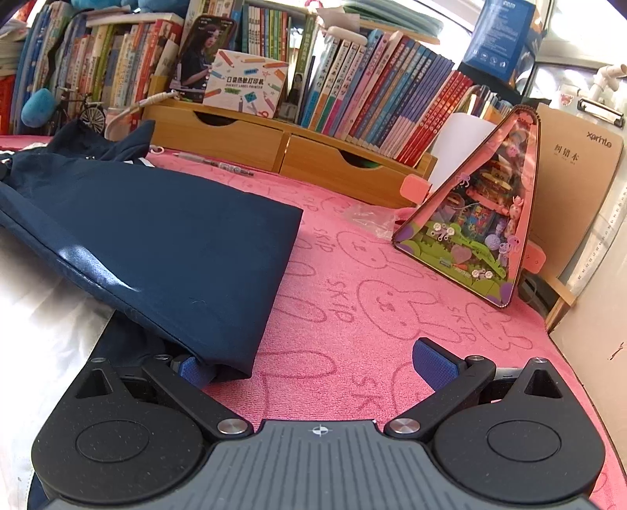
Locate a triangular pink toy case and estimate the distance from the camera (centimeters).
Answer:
(482, 220), 32.3 centimeters

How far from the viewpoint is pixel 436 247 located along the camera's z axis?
35.4 cm

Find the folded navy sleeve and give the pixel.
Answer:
[165, 251]

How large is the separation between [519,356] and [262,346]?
10.76 inches

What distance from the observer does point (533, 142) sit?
244 mm

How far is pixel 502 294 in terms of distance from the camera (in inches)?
12.81

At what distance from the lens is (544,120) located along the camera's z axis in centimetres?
34.6

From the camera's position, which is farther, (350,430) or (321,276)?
(321,276)

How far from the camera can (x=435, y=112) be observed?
1.431 ft

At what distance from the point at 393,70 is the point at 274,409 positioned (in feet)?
1.674

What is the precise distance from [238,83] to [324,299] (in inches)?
14.02

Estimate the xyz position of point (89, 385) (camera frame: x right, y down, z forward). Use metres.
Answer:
(-0.069, 0.034, 0.063)

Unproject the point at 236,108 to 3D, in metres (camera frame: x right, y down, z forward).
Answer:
(-0.128, -0.248, 0.388)

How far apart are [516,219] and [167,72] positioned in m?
0.582

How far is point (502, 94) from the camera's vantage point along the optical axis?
0.384 metres

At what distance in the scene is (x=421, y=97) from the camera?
0.433 metres

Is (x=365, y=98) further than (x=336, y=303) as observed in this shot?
Yes

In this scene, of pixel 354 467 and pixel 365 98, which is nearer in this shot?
pixel 354 467

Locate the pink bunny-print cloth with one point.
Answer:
[392, 306]

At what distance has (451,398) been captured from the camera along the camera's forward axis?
66 mm
